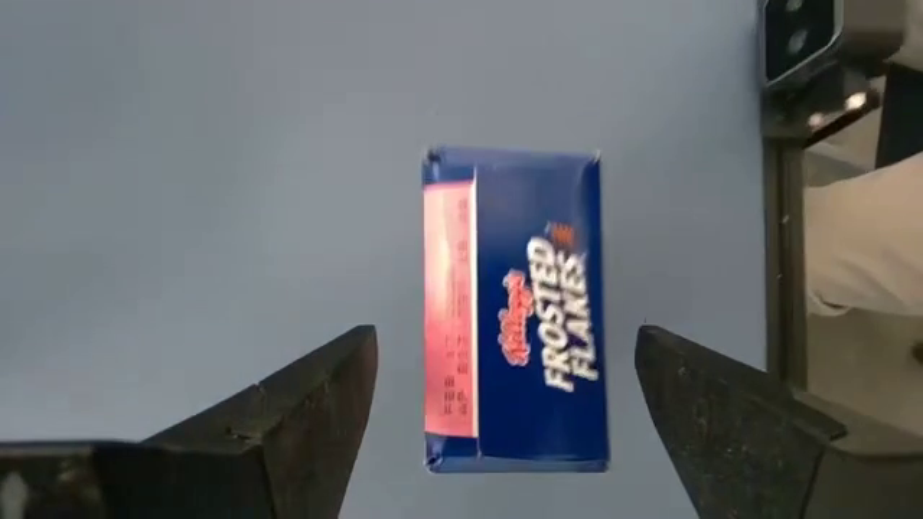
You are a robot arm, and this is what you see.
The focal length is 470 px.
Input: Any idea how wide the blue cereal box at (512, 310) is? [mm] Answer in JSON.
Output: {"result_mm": 38}
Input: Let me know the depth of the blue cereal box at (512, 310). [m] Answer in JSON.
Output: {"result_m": 0.10}
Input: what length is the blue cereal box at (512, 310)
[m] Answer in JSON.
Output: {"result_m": 0.07}
